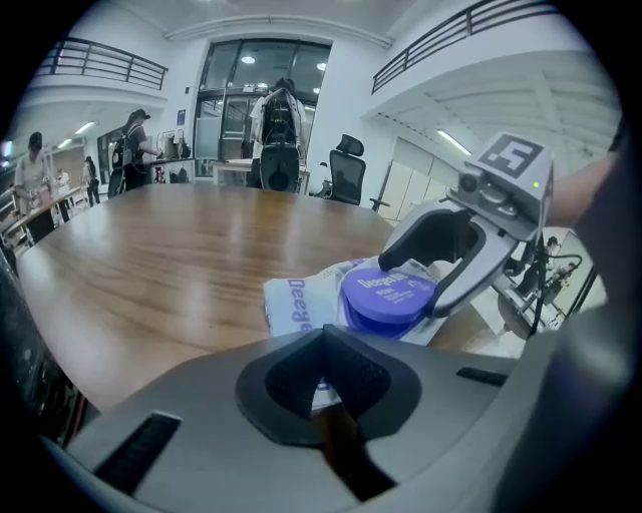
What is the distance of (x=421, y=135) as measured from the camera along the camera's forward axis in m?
3.353

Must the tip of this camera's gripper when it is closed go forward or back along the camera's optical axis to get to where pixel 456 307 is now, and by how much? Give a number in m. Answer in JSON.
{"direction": "back", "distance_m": 0.025}

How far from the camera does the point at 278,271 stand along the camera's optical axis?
0.588ft

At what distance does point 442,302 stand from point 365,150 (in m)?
4.679

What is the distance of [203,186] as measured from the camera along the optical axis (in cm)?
42.7

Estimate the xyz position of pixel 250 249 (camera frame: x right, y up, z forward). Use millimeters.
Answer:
(-100, 6, 198)

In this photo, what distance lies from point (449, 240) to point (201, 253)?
30.8 centimetres

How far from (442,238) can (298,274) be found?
18.0 cm

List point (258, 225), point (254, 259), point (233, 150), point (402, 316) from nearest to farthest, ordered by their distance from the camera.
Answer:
point (402, 316) → point (254, 259) → point (258, 225) → point (233, 150)

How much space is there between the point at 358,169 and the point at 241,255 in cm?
170.0

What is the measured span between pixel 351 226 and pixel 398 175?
4.912m

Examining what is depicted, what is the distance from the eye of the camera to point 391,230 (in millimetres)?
410

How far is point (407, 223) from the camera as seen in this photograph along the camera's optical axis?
15.0 centimetres

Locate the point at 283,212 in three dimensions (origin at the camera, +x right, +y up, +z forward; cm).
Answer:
(-9.2, 9.7, 34.1)

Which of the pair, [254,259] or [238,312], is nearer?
[238,312]

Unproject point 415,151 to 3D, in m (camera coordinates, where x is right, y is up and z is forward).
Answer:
(2.851, 3.155, 3.693)

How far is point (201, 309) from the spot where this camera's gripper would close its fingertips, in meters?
0.119

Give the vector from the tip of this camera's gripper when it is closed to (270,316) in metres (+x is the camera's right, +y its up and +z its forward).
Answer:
(-0.054, -0.001, 0.014)

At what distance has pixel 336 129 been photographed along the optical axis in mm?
3260

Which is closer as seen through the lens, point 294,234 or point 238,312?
point 238,312

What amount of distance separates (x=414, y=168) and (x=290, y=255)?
5.514 m

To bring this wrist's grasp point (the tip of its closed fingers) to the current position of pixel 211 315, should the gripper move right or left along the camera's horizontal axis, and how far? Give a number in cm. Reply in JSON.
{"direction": "left", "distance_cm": 10.7}

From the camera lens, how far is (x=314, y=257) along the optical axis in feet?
0.726

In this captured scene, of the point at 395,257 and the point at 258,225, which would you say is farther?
the point at 258,225

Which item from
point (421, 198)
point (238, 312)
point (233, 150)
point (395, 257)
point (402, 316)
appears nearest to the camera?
point (402, 316)

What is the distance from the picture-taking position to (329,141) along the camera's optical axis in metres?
3.425

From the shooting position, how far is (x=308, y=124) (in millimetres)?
3267
